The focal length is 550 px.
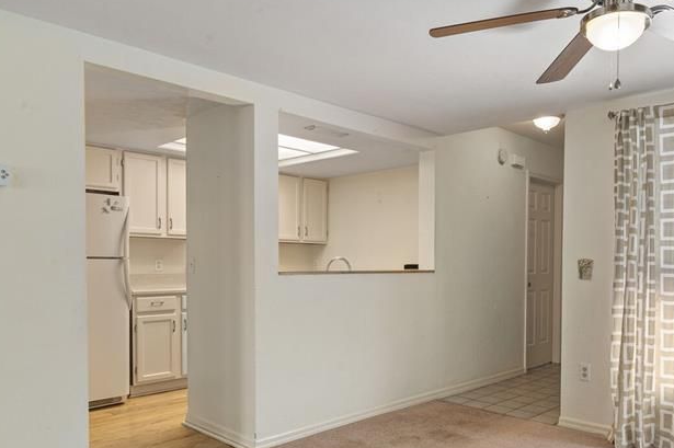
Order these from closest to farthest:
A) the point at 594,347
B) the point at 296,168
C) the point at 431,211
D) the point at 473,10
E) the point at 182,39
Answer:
the point at 473,10
the point at 182,39
the point at 594,347
the point at 431,211
the point at 296,168

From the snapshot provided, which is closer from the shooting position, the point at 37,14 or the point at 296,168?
the point at 37,14

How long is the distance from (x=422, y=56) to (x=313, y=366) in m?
2.17

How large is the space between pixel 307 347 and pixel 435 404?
138 centimetres

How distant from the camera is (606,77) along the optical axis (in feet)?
10.2

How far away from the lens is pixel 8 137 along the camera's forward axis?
2711 millimetres

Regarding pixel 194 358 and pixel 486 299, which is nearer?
pixel 194 358

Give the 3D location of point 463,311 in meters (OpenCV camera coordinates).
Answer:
(1.19, 0.82, 4.95)

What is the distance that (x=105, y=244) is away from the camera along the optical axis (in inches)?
183

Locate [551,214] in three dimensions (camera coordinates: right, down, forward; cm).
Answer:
(260, -12, 630)

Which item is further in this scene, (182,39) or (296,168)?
(296,168)

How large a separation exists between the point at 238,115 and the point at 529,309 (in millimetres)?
3831

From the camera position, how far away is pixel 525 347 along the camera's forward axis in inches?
221

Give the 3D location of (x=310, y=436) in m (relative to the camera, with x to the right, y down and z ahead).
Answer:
(-0.17, 1.45, 3.69)

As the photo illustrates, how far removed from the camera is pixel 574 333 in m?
3.72

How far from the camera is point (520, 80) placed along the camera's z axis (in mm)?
3242

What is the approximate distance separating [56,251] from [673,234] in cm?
344

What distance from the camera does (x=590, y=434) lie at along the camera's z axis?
3528mm

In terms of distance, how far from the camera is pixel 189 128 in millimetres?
4172

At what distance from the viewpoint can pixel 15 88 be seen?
2.74 meters

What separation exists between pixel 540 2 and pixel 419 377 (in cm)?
319

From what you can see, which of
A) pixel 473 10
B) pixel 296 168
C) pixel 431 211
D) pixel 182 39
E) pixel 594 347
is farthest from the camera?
pixel 296 168

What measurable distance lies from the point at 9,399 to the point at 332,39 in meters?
2.24
